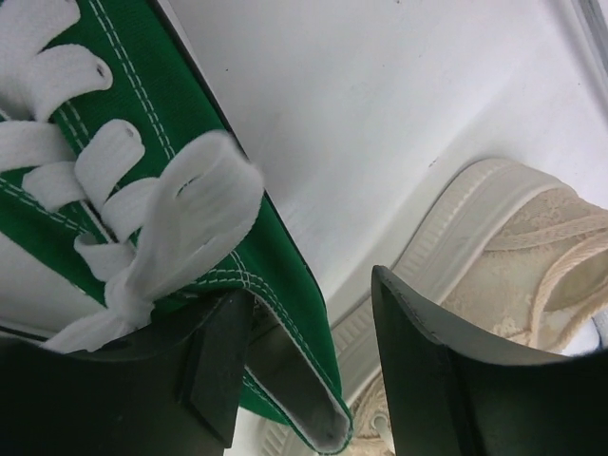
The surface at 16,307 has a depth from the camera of 15 cm.
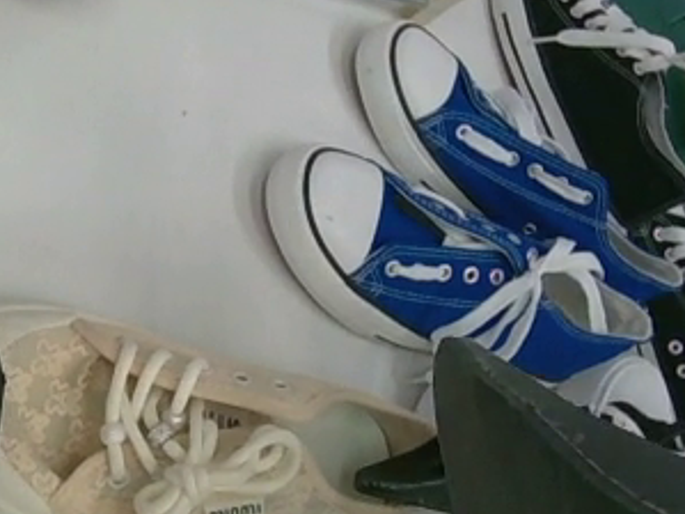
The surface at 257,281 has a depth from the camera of 47 cm.
